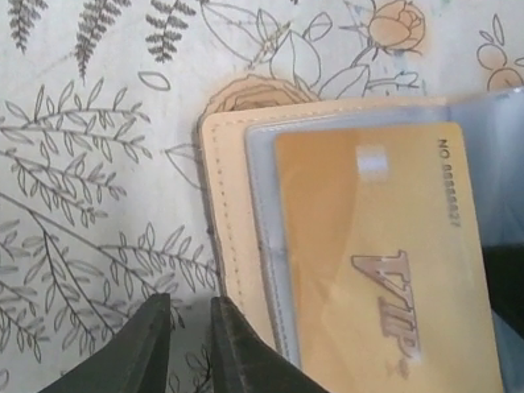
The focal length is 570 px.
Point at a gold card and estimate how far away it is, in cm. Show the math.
Position in the image: (392, 311)
Endpoints: (292, 281), (482, 258)
Size in the image = √((482 − 292)² + (281 − 258)²) = 191 px
Real size ≈ 5.4 cm
Distance = focal length × real size ÷ size in the image = 570 × 5.4 ÷ 191 = 16.1 cm
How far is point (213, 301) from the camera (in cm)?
14.3
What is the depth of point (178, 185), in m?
0.157
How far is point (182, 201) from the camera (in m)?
0.157
